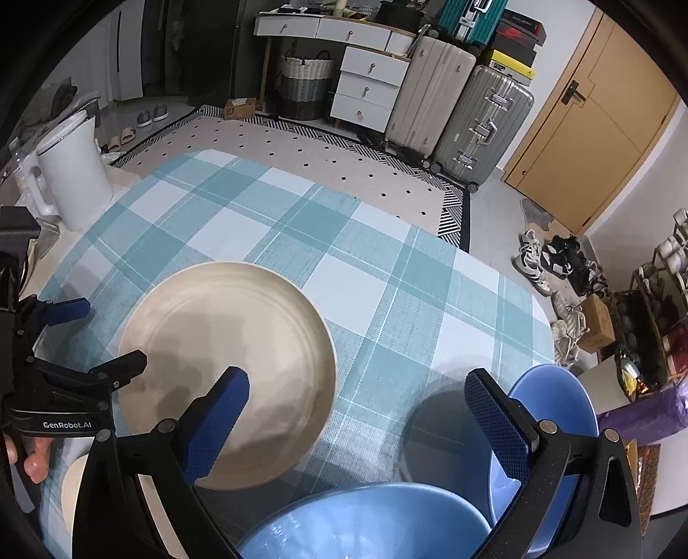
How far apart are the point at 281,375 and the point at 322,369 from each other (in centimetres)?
3.6

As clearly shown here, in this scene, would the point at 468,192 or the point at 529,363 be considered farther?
the point at 468,192

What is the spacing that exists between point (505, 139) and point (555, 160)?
0.909m

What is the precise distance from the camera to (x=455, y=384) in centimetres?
25.5

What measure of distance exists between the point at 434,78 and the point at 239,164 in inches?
55.19

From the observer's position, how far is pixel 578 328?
971 millimetres

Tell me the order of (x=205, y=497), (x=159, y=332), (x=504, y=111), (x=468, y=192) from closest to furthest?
(x=205, y=497), (x=159, y=332), (x=504, y=111), (x=468, y=192)

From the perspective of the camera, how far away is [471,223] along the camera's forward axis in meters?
1.339

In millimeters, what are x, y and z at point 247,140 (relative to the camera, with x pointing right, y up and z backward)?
(-661, 936, -1285)

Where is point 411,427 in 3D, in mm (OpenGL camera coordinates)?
(52, -125, -224)

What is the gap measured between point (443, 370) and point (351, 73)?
5.698ft

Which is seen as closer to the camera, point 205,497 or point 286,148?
point 205,497

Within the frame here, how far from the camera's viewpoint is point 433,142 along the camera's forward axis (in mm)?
1413

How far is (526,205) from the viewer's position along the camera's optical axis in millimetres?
1772

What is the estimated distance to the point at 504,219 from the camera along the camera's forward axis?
4.900ft

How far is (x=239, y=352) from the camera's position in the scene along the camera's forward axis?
0.214 meters

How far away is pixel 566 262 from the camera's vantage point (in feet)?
4.330
